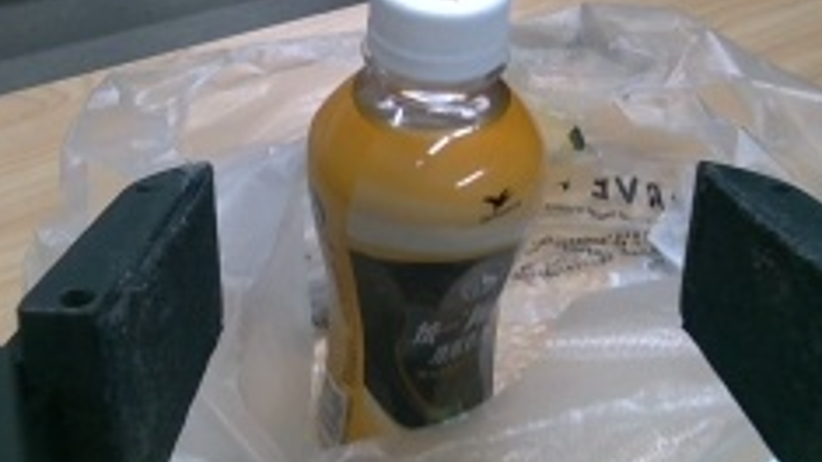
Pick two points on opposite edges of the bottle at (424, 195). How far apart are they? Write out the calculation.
Physical span ≈ 5.2 cm
Edges: (313, 200), (540, 190)
Apparent span = sqrt((540 - 313)^2 + (200 - 190)^2) = 227 px
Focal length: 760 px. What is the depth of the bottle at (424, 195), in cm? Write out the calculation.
Depth = focal length * physical span / apparent span = 760 * 5.2 / 227 = 17.4 cm
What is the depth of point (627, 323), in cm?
17.1
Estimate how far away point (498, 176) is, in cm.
16.7
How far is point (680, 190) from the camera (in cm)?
32.1
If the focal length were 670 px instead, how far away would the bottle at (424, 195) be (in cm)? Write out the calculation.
Depth = focal length * physical span / apparent span = 670 * 5.2 / 227 = 15.3 cm
